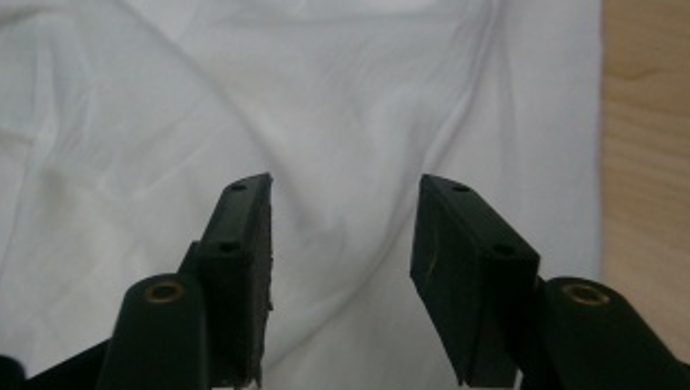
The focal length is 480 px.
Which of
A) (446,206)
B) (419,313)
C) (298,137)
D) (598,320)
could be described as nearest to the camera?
(598,320)

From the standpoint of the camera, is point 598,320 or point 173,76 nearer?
point 598,320

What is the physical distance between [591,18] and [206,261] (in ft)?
0.81

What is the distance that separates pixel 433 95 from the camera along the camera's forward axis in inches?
8.99

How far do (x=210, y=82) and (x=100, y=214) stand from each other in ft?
0.28

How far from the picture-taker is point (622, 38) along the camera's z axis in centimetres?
24.5

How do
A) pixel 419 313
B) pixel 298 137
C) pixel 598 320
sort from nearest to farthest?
pixel 598 320 → pixel 419 313 → pixel 298 137

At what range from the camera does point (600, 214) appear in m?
0.20

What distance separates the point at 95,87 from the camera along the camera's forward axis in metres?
0.24

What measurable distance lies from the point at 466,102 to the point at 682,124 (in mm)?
88

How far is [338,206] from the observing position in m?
0.20

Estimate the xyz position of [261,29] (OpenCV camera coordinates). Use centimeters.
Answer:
(-4.6, -9.1, 25.9)

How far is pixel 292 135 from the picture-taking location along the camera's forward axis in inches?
8.69

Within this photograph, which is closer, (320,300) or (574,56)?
(320,300)

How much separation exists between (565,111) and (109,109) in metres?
0.22

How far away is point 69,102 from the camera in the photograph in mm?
238

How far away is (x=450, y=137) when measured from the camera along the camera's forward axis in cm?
21.7

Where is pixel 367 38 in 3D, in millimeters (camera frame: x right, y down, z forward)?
(11, -81, 249)

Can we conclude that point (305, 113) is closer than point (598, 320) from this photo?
No

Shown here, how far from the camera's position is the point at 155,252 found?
19.0cm

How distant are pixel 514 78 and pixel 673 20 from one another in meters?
0.09

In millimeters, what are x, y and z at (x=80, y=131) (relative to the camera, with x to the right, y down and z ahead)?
(-132, -32, 226)

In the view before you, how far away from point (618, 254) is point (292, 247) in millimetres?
122
